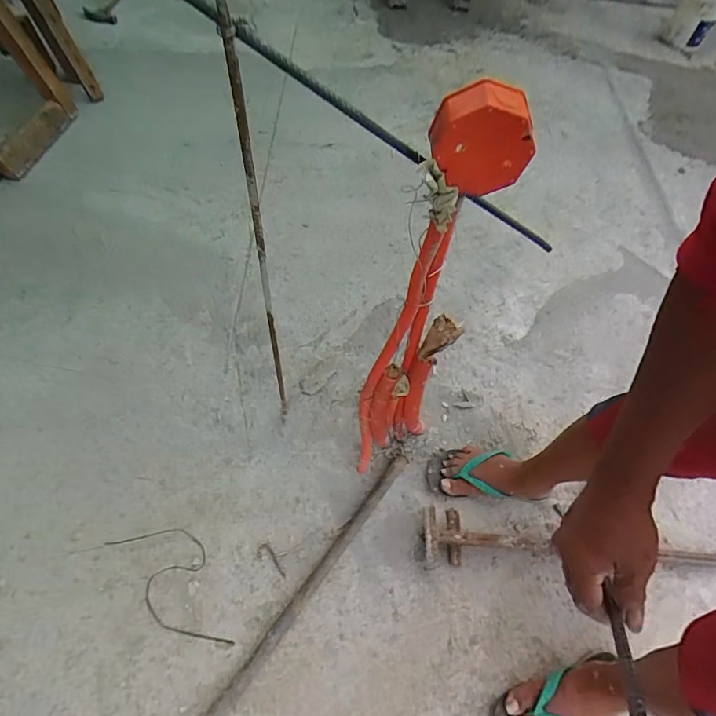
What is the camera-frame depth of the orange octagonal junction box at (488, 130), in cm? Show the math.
Opposite edges: (481, 78), (481, 195)
Actual size across the view: about 12.0 cm
Apparent size = 195 - 78 = 117 px
Focal length: about 480 px
Depth = focal length * actual size / apparent size = 480 * 12.0 / 117 = 49.2 cm
